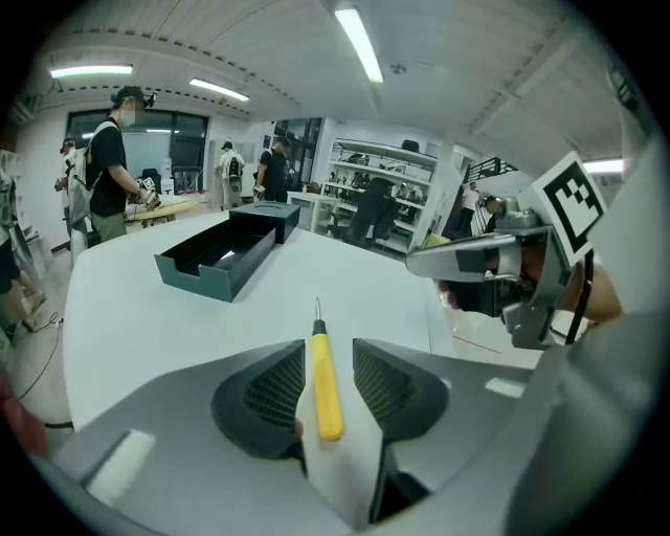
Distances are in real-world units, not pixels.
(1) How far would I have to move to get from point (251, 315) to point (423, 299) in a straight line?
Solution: 12.1in.
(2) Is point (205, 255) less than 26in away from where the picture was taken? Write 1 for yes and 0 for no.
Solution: 1
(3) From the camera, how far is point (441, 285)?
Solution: 6.3in.
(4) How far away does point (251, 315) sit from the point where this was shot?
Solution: 7.2in.
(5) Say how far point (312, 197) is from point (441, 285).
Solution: 92.3in.
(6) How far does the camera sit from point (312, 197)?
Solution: 87.7in.
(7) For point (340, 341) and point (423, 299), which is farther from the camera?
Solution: Point (423, 299).
